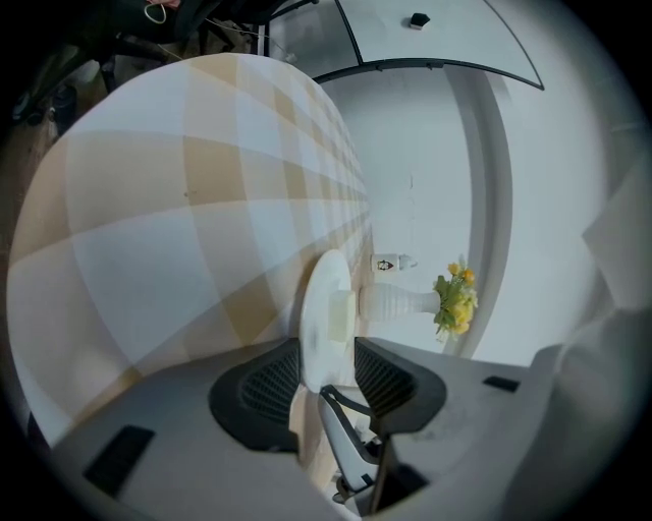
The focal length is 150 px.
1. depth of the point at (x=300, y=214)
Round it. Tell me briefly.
Looks like 13cm.
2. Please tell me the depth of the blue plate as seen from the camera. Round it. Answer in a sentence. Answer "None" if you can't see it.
None
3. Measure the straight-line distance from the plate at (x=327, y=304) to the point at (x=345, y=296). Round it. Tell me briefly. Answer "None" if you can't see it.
Roughly 2cm in a straight line.
